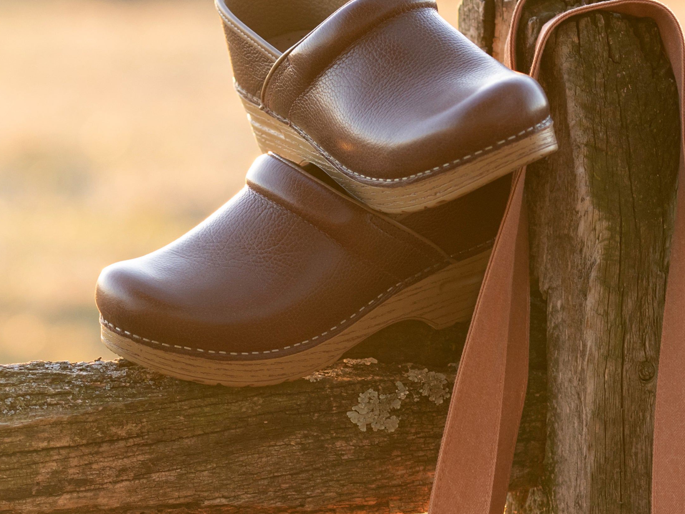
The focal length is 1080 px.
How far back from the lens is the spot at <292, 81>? 0.636 m
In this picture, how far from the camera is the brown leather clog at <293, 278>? 0.625 m
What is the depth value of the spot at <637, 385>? 0.622 m
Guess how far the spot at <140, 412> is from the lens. 0.617 m
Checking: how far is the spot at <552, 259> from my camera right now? 0.648 m
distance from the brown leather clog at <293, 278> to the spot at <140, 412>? 0.115 m
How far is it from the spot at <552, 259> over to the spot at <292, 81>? 0.188 m
